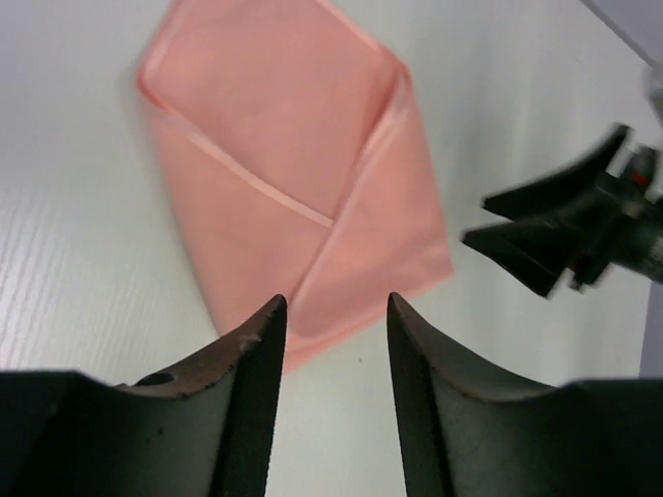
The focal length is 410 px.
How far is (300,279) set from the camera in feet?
1.107

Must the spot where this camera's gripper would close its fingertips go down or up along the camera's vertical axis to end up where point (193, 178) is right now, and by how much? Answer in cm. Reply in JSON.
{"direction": "up", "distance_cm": 7.0}

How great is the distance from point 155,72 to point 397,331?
0.848 feet

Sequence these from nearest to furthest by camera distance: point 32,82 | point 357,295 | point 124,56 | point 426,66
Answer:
point 32,82, point 124,56, point 357,295, point 426,66

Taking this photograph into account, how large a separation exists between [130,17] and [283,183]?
5.93 inches

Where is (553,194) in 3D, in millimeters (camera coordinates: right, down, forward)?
(178, -46, 331)

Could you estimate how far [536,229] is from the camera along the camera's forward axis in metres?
0.298

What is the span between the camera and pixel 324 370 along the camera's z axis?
35.3cm

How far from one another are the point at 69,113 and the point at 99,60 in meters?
0.040

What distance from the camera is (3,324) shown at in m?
0.239

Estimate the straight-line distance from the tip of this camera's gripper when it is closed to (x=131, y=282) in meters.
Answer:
0.186

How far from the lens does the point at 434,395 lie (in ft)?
0.228

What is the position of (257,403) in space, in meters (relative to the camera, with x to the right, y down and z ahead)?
(-0.019, 0.036, 0.094)

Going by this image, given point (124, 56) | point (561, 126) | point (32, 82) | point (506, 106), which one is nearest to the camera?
point (32, 82)

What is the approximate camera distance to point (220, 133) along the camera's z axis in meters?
0.299

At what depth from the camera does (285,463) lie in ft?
1.109

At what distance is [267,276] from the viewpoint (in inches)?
12.69

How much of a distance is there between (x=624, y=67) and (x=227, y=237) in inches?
24.90

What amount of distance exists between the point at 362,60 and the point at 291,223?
160 millimetres

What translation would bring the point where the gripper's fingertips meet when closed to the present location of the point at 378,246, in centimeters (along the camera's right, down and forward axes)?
(4.0, -2.2, 22.6)

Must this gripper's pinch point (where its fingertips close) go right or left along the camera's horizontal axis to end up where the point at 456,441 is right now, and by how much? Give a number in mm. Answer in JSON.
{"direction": "right", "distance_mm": 18}

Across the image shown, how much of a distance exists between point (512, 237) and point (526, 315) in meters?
0.222

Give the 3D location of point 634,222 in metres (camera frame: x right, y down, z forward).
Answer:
(0.192, -0.018, 0.259)

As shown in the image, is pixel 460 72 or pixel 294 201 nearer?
pixel 294 201

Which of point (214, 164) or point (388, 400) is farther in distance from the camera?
point (388, 400)

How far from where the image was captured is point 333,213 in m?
0.350

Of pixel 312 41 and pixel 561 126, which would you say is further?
pixel 561 126
